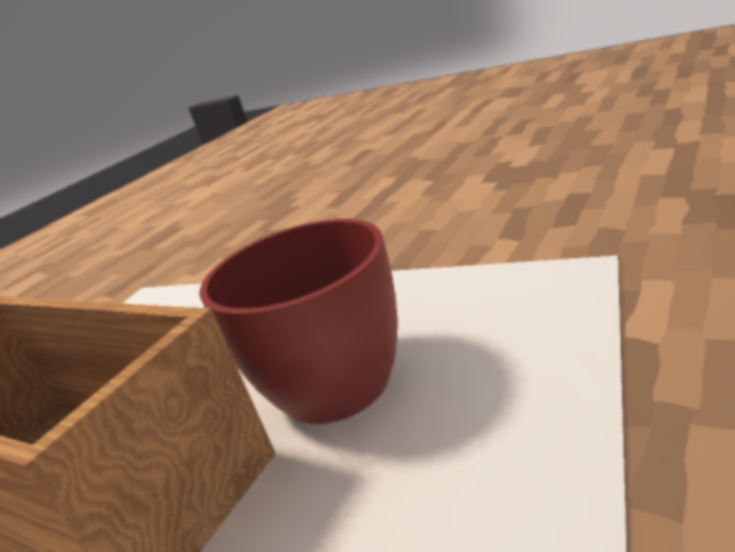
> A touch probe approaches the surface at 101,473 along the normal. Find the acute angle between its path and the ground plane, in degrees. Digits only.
0
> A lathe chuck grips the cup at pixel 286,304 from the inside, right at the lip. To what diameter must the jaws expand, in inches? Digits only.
3
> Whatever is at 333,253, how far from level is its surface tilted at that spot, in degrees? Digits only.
88
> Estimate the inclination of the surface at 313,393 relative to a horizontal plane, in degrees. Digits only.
76
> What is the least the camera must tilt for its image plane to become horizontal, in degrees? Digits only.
64
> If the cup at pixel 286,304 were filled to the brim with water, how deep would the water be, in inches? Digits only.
3
